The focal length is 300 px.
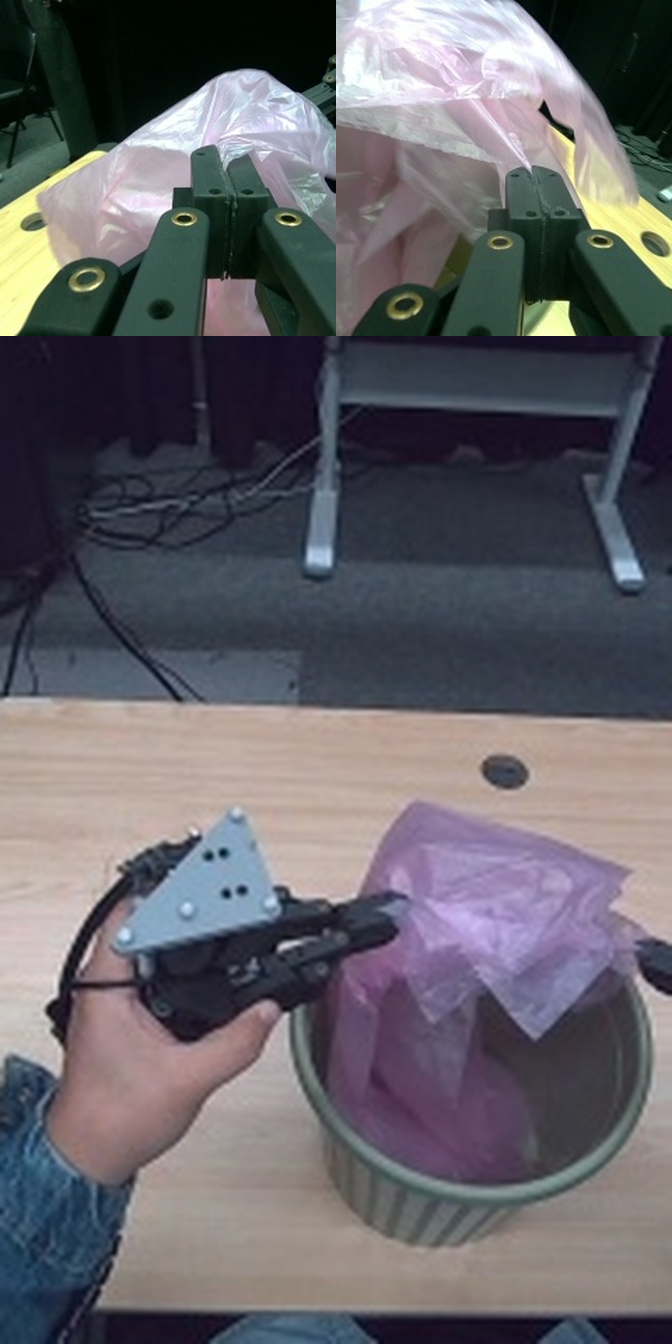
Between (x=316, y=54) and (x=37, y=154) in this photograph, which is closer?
(x=316, y=54)

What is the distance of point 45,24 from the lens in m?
1.333

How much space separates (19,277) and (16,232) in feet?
0.323

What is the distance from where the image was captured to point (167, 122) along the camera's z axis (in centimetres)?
16.3

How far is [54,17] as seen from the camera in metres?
1.327

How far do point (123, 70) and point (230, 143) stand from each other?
1.337m

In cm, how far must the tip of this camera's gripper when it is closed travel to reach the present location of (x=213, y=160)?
1.4

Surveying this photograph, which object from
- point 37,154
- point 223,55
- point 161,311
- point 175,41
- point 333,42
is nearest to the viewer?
point 161,311

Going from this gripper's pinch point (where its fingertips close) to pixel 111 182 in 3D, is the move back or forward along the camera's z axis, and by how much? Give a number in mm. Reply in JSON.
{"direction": "forward", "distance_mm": 39}

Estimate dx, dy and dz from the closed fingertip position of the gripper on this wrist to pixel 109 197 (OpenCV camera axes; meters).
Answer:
(-0.046, 0.006, 0.031)

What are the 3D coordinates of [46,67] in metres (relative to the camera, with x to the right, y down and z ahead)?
(-0.555, -0.463, 1.448)

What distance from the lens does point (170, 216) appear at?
76 mm

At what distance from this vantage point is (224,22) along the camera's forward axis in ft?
3.198

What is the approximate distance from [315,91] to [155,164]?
0.155 meters

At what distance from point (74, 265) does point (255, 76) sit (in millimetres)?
136

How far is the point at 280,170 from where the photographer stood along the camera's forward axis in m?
0.116

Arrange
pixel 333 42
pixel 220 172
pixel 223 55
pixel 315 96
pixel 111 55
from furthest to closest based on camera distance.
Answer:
1. pixel 111 55
2. pixel 223 55
3. pixel 333 42
4. pixel 315 96
5. pixel 220 172

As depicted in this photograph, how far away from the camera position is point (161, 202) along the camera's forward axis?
0.132 meters

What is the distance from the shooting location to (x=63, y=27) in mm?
1364

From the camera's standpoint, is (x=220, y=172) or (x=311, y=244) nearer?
(x=311, y=244)

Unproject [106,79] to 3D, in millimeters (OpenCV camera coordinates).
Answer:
(-284, -420, 1463)

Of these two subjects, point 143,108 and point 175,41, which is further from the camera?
point 143,108

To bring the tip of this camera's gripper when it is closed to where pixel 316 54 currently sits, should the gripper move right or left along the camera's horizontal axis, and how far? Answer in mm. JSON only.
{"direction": "right", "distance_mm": 416}

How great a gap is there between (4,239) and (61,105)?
1146 mm

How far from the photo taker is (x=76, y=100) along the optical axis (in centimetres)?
152.4

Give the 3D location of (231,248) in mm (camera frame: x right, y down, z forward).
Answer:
(18, 23, 85)

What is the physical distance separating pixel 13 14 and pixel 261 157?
2.575 meters
